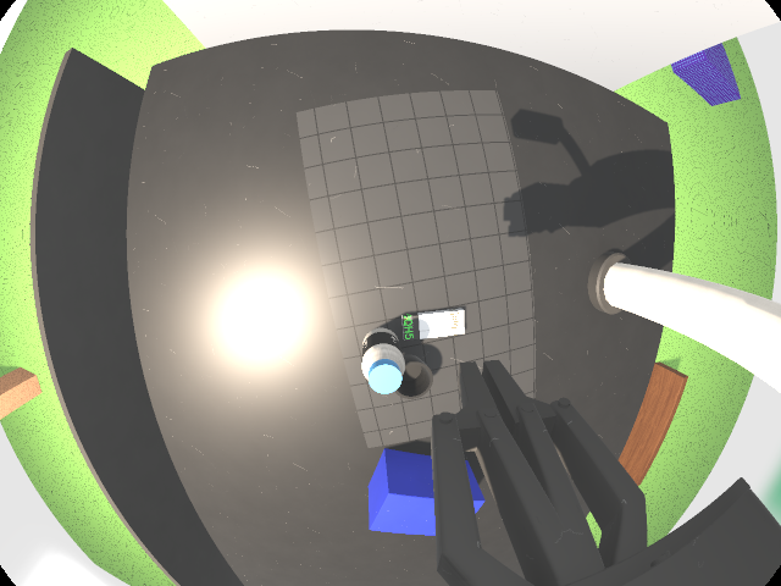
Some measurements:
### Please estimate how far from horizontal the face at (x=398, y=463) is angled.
90°

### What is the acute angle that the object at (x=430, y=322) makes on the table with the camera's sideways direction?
5°

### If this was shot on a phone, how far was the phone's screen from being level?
11°

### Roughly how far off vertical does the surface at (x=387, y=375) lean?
90°

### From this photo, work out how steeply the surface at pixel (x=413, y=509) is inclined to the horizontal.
0°

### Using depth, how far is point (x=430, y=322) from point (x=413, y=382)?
7.9 centimetres

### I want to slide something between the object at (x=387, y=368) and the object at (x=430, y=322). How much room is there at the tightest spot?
0.6 centimetres

